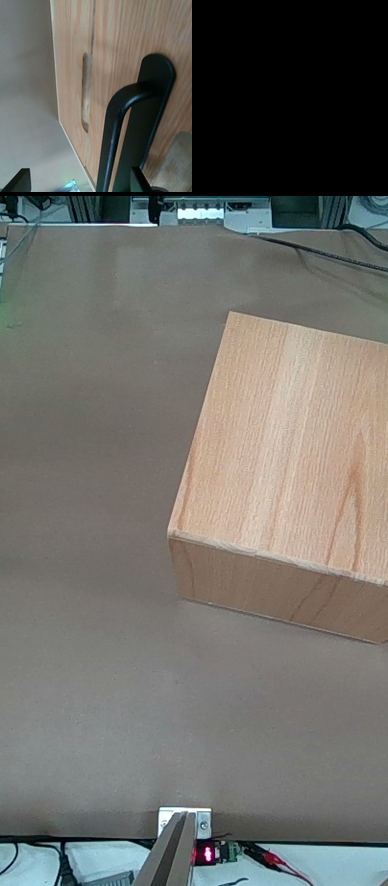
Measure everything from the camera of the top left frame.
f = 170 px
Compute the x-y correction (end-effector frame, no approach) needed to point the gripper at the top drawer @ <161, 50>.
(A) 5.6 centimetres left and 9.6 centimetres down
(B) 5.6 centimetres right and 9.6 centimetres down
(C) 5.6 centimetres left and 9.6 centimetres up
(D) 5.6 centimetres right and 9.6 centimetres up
D

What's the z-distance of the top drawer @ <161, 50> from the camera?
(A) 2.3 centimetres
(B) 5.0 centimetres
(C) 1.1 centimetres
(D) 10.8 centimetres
D

